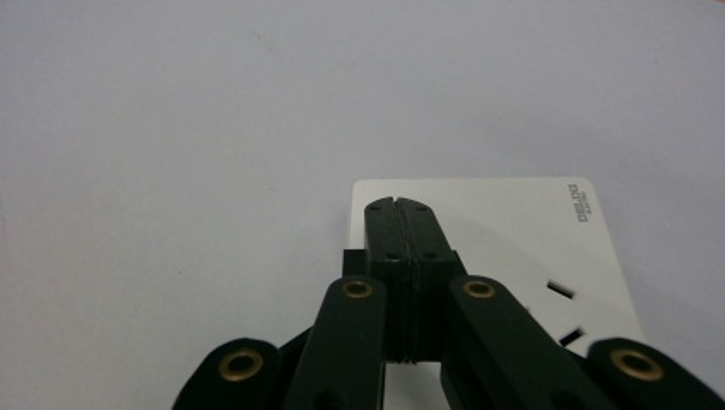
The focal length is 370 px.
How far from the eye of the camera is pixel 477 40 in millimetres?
209

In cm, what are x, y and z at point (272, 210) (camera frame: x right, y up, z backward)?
(-3.9, -0.3, -16.1)

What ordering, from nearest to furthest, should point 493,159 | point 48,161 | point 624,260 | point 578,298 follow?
1. point 578,298
2. point 624,260
3. point 493,159
4. point 48,161

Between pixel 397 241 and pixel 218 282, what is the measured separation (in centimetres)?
9.1

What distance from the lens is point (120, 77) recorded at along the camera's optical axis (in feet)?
0.711

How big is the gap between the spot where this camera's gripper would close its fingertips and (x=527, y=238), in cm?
4.6

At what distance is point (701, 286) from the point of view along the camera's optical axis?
0.430 ft

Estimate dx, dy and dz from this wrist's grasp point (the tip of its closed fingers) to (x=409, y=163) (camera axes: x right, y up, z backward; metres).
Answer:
(0.013, 0.025, -0.056)

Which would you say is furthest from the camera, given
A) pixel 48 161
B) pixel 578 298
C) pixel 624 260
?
pixel 48 161

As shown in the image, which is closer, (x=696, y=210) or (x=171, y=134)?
(x=696, y=210)

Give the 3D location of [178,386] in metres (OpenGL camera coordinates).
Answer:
(-0.063, -0.063, -0.127)

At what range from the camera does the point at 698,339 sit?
0.402 ft

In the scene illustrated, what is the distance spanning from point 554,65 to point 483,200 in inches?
4.47

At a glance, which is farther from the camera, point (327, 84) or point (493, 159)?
point (327, 84)

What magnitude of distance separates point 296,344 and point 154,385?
9.3 cm

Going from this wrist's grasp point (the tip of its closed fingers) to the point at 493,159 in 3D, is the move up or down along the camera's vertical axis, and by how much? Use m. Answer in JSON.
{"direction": "up", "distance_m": 0.027}

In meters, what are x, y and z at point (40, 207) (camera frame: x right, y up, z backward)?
(-0.150, -0.001, -0.172)

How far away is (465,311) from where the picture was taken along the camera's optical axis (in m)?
0.065

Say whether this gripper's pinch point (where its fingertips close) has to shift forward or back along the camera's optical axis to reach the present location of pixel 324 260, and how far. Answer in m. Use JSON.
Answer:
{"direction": "forward", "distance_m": 0.035}

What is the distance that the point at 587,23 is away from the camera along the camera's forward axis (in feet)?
0.687

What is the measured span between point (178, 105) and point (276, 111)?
56 mm

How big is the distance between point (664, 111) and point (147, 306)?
241 millimetres

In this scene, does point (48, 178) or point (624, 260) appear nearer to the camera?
point (624, 260)

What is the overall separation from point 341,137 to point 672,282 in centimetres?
14.4

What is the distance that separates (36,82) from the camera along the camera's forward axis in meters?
0.220

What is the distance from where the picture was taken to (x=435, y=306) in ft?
0.259

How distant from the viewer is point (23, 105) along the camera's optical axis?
0.211m
